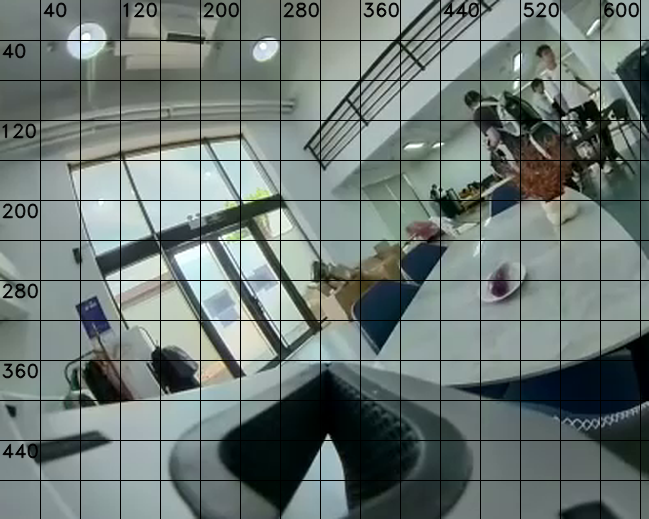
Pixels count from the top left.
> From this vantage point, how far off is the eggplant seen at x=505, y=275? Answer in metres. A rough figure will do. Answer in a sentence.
The depth is 0.6 m.
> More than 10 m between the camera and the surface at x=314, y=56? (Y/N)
N
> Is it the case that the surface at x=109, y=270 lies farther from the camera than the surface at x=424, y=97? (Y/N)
N
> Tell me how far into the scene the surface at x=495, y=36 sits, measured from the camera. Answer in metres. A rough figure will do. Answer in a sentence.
It's about 2.5 m away.
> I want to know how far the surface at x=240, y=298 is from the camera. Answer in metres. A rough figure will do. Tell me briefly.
About 4.0 m from the camera.
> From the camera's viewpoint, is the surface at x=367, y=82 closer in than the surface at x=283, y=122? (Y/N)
Y
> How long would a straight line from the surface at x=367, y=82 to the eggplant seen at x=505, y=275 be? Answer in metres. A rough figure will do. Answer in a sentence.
It comes to 5.1 m.
